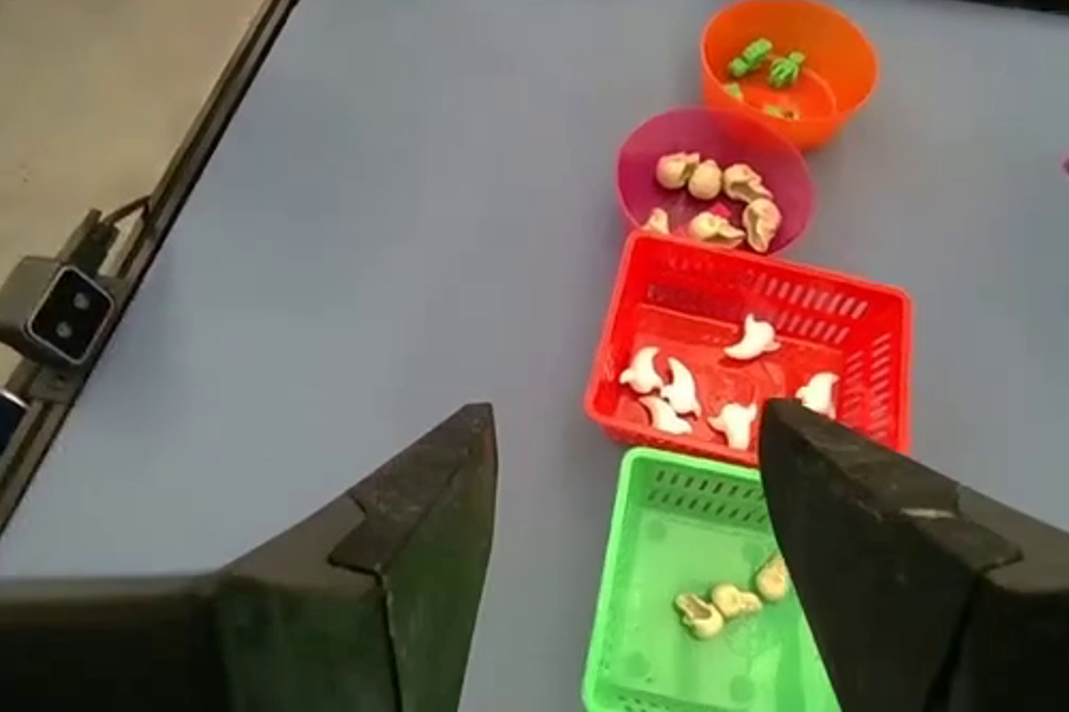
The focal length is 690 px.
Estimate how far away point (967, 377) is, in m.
0.402
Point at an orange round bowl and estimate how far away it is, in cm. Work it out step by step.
Position in the image: (807, 28)
Edges: (706, 27), (865, 100)
Apparent size = sqrt((865 - 706)^2 + (100 - 27)^2) = 175 px
Actual size ≈ 11.9 cm
Distance = focal length * actual size / apparent size = 690 * 11.9 / 175 = 46.9 cm
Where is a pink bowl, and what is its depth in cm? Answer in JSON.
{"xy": [725, 135], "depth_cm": 44.3}
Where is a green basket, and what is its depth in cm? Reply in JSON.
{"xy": [693, 542], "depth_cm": 35.3}
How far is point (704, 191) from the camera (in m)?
0.438
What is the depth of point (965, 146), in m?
0.484
